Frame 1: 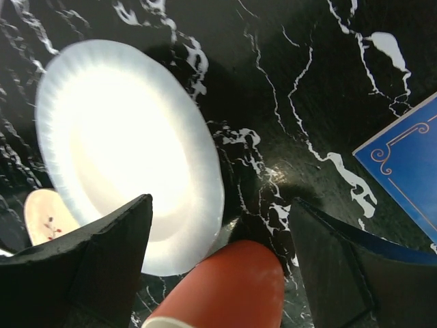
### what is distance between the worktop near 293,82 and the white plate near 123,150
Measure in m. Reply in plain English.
My estimate is 0.162m.

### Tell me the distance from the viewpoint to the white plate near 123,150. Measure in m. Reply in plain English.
Approximately 0.249m.

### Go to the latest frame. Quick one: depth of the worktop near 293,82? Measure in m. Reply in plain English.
It's roughly 0.175m from the lens.

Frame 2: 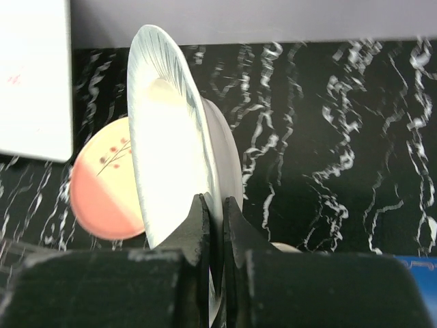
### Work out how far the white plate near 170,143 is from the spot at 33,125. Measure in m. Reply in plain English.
I'd say 0.398m.

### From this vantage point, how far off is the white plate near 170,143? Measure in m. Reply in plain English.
The white plate near 170,143 sits about 0.217m away.

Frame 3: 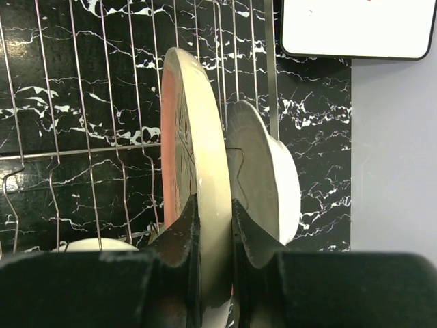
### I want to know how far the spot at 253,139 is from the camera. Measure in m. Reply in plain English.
Looks like 0.288m.

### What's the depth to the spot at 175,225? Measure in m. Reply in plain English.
It's about 0.100m away.

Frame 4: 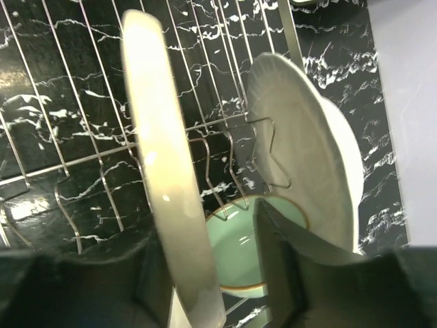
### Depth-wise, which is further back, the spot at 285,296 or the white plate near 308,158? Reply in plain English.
The white plate near 308,158.

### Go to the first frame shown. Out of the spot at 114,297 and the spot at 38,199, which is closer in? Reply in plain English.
The spot at 114,297 sits closer.

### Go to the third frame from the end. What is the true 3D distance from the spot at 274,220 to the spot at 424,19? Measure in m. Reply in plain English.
approx 0.351m

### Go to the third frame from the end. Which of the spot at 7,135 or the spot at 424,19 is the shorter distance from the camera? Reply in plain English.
The spot at 424,19, by the look of it.

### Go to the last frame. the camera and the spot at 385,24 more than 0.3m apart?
yes

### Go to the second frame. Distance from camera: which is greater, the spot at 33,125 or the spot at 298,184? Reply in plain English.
The spot at 33,125 sits farther back.

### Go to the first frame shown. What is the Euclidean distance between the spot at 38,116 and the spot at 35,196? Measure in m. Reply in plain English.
Close to 0.180m.

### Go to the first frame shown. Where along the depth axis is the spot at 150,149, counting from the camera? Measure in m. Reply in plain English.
0.232m.

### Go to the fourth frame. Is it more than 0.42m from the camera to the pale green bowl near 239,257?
no

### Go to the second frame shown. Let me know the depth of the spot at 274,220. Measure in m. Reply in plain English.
Approximately 0.366m.

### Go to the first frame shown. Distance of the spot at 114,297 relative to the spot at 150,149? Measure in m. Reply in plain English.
Somewhere around 0.150m.

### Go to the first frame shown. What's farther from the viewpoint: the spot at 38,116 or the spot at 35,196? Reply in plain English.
Farther: the spot at 35,196

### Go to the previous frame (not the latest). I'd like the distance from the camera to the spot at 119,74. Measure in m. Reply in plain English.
The camera is 0.326m from the spot at 119,74.

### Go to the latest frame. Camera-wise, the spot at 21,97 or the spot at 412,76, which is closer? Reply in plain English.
The spot at 21,97 is closer.

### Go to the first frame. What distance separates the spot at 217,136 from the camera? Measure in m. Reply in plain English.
0.217m.

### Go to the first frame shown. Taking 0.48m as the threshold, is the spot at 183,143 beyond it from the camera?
no

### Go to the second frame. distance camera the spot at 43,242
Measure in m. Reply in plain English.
Around 0.449m.

